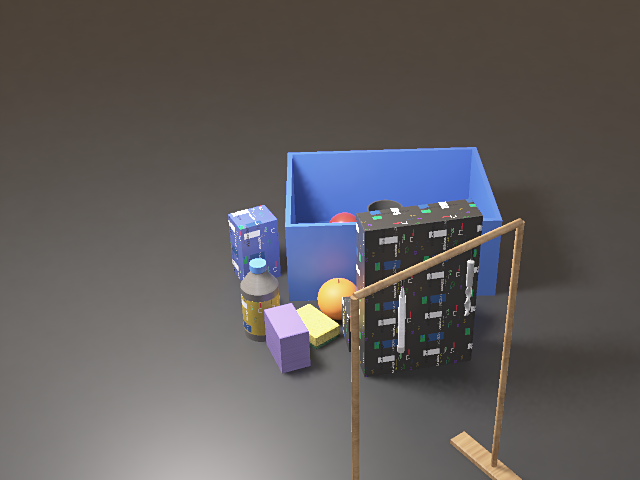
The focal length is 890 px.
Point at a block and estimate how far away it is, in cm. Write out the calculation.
Pixel: (287, 338)
Edge pixels: (280, 306), (295, 369)
Apparent size = sqrt((295 - 280)^2 + (369 - 306)^2) = 65 px
Actual size ≈ 11.5 cm
Distance from the camera = focal length * actual size / apparent size = 890 * 11.5 / 65 = 157.5 cm
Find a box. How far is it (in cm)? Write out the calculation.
Pixel: (254, 240)
Edge pixels: (231, 245), (278, 240)
Apparent size = sqrt((278 - 231)^2 + (245 - 240)^2) = 47 px
Actual size ≈ 9.7 cm
Distance from the camera = focal length * actual size / apparent size = 890 * 9.7 / 47 = 183.7 cm
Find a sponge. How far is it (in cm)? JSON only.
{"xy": [318, 326], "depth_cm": 162.1}
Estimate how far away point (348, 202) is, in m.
1.96
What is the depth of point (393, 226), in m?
1.39
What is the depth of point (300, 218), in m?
1.98
